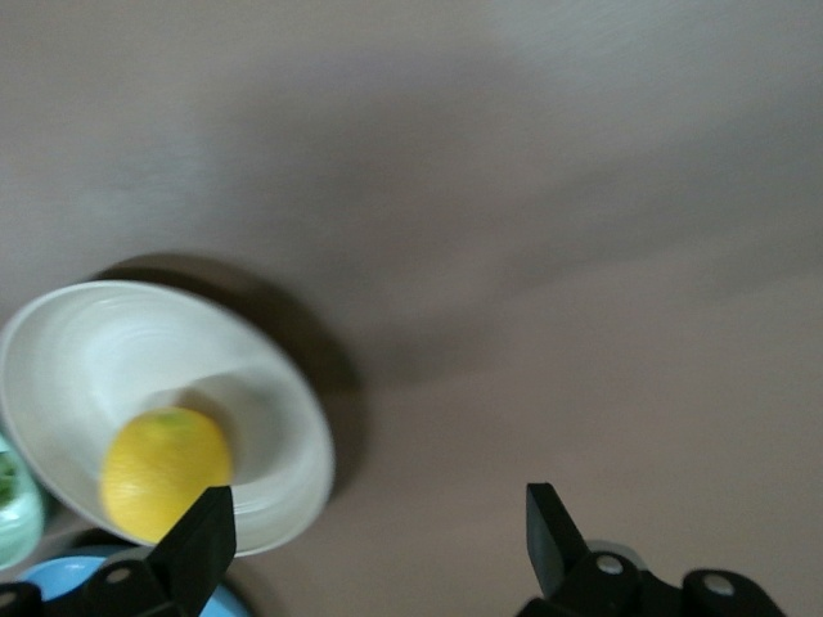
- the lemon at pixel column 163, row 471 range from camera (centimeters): 25
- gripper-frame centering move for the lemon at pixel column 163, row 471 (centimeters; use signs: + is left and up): (+11, -3)
